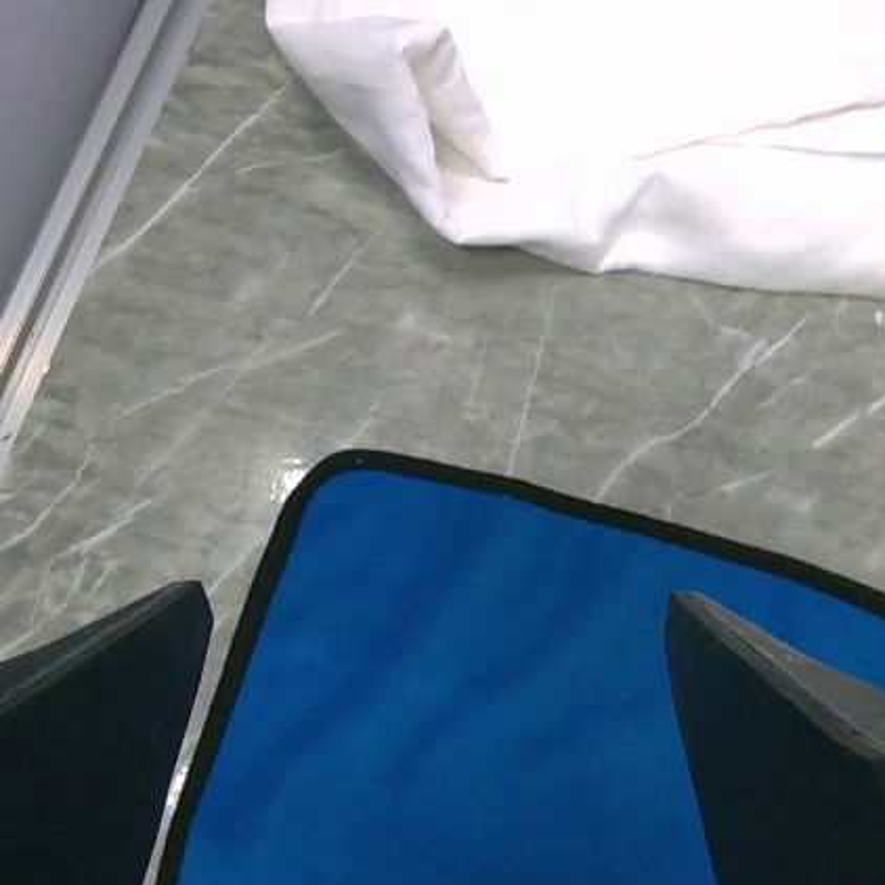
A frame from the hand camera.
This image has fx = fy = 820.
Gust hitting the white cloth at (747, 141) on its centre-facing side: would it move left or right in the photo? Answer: Right.
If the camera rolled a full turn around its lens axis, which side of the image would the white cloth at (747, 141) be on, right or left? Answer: Right.
